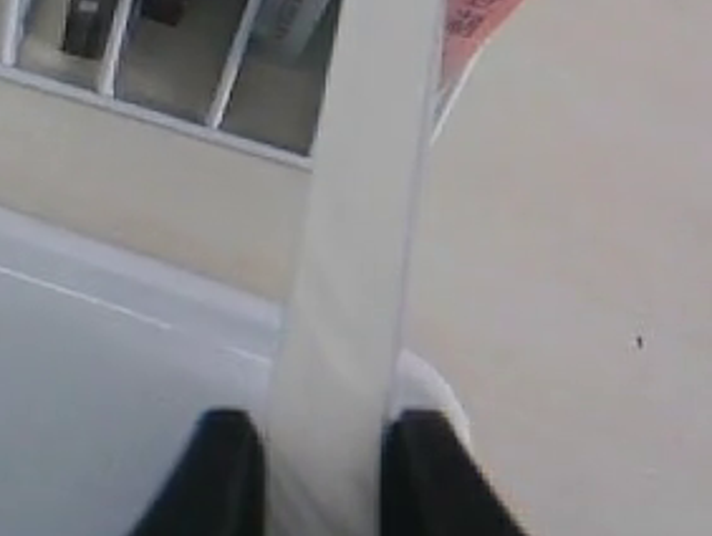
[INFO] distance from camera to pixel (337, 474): 4.4 inches
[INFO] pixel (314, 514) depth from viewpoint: 4.3 inches
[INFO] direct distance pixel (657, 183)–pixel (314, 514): 12.3 inches
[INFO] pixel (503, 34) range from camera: 16.0 inches
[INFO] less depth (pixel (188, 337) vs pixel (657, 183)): pixel (188, 337)
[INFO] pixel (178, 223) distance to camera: 13.9 inches
